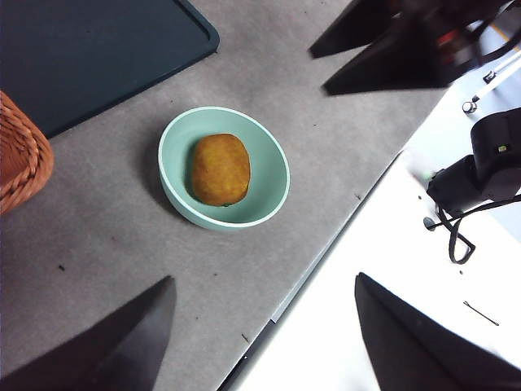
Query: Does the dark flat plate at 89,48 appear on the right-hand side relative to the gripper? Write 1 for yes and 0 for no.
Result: 0
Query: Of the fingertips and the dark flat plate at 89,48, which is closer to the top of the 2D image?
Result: the dark flat plate at 89,48
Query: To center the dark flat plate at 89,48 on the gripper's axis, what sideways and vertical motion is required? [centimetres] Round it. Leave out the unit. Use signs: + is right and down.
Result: -18, -8
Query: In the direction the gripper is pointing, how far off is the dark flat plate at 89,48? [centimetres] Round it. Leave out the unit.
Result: 30
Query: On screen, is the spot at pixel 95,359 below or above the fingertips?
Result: below
